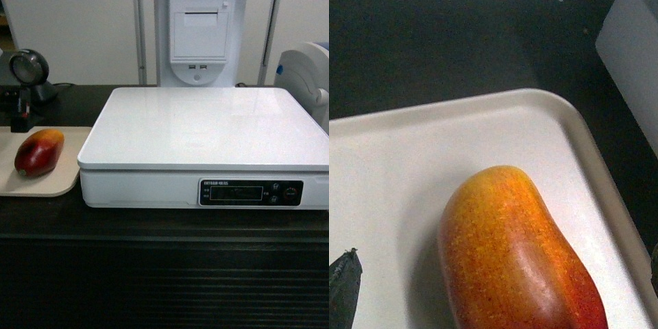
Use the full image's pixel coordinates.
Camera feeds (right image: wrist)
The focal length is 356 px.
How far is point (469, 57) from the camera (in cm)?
25.8
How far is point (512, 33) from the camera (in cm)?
27.4
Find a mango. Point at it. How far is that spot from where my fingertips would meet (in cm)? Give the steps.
Where the fingertips would meet: pixel (504, 266), depth ~ 10.0 cm
Mango: pixel (522, 285), depth ~ 12.4 cm
Forward = object depth - fingertip depth = 12.4 - 10.0 = 2.4 cm
Right of the fingertips ~ 0.8 cm
Down from the fingertips ~ 1.2 cm
Distance = sqrt(forward**2 + right**2 + down**2) = sqrt(2.4**2 + 0.8**2 + 1.2**2) = 2.8 cm
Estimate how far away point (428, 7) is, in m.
0.28
